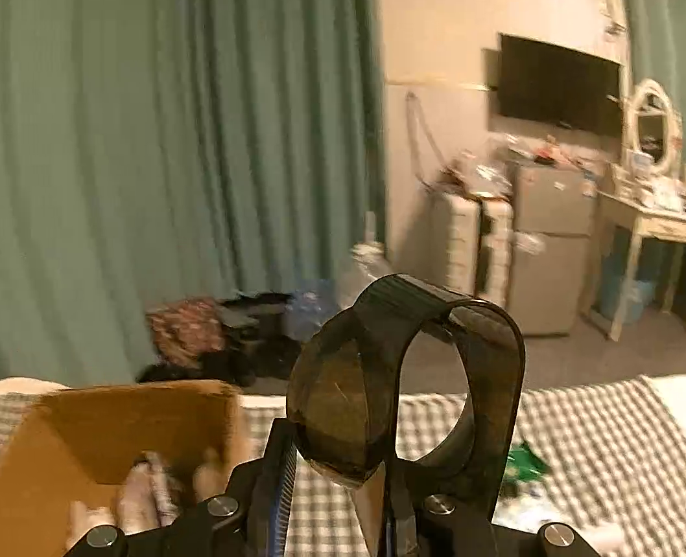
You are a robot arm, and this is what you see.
- For this image, determine the depth of the spot at (332,339).
- Roughly 0.11 m
- Is it the spot at (456,475) or the spot at (488,238) that's farther from the camera?
- The spot at (488,238)
- How far does the spot at (242,379) lie from the point of view of this shot?
- Roughly 1.43 m
- Can you measure the spot at (242,379) to the spot at (332,339)?
- Roughly 1.42 m
